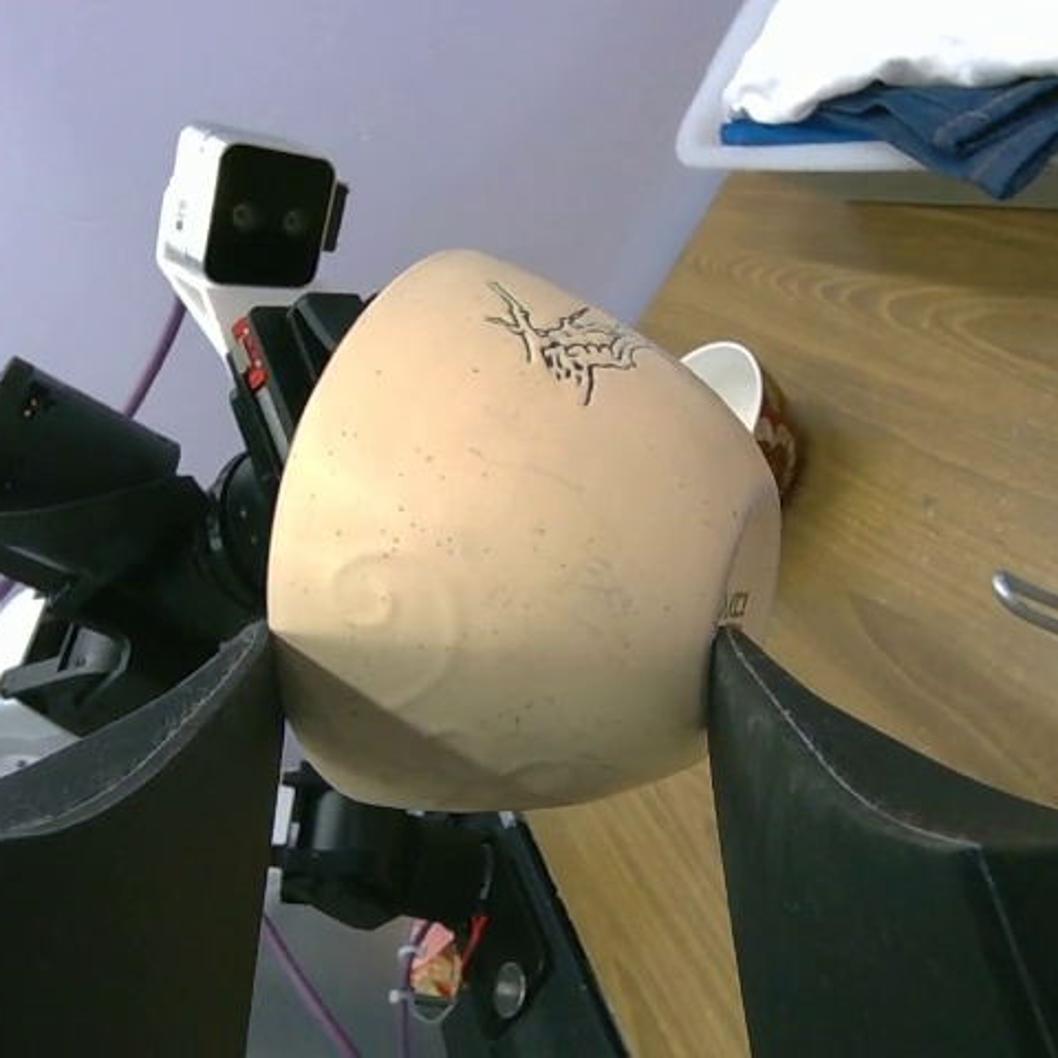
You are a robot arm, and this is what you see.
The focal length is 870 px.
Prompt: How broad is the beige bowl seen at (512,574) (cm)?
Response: 8.5

